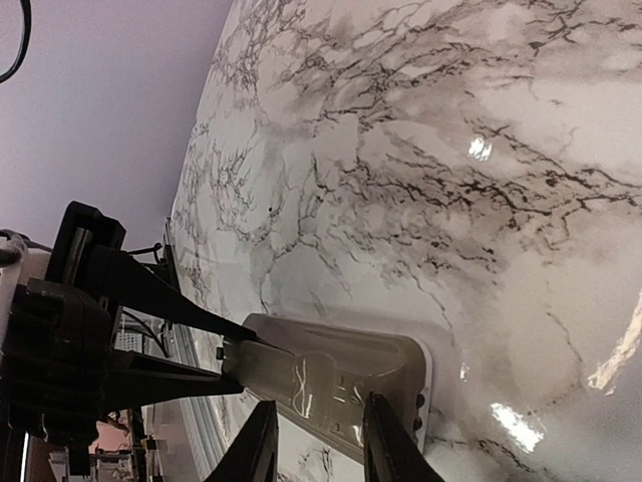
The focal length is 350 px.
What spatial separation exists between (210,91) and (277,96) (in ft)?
1.090

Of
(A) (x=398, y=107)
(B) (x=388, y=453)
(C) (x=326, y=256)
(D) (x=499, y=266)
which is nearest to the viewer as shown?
(B) (x=388, y=453)

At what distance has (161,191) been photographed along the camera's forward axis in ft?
2.296

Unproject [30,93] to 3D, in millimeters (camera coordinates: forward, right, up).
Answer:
(492, -569, 291)

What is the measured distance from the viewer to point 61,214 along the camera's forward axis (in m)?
0.614

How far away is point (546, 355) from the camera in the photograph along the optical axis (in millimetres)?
72

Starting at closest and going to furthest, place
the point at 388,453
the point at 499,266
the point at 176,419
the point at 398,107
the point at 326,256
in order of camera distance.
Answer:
1. the point at 388,453
2. the point at 499,266
3. the point at 398,107
4. the point at 326,256
5. the point at 176,419

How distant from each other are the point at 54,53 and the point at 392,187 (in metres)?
0.739

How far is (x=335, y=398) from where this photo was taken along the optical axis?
0.110 meters

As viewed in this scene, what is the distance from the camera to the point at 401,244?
125 mm

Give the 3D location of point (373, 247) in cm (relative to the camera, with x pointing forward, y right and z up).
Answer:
(13.9, 2.5, -0.4)

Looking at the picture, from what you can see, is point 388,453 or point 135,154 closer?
point 388,453

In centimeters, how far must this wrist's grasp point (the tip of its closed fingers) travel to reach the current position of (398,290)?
5.3

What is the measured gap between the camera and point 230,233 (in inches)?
12.00

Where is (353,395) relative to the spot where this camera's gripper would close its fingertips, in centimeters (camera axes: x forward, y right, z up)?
(1.1, 1.1, 0.0)

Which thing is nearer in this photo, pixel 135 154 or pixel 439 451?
pixel 439 451

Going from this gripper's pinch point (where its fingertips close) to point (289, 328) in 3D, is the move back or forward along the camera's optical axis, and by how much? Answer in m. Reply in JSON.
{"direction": "forward", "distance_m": 0.059}

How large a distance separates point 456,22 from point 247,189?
209 mm

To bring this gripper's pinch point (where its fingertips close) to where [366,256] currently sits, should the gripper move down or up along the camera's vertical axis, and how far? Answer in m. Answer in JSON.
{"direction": "up", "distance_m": 0.044}

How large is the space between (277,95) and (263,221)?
0.100 m

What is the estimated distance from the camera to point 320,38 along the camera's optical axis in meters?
0.205

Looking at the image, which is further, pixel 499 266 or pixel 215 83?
pixel 215 83

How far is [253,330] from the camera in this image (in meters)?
0.175

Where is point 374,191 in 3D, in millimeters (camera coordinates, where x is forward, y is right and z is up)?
(143, 26, 20)

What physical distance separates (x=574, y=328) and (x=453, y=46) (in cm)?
10.5

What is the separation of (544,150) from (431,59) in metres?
0.064

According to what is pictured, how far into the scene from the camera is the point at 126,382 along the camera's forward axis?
0.125m
